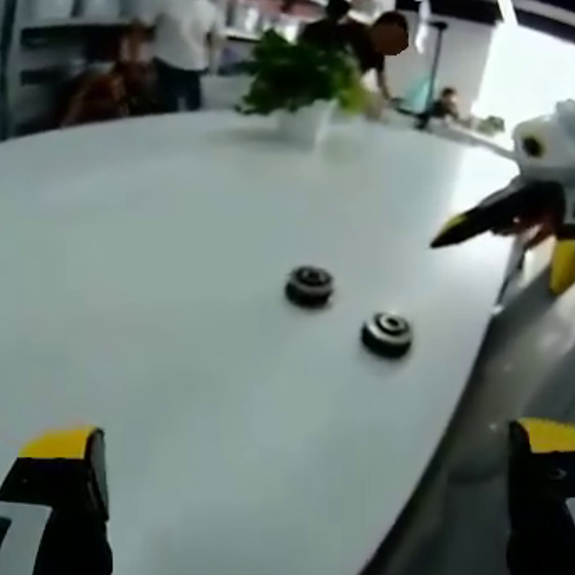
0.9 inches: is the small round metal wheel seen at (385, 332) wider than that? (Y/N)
Y
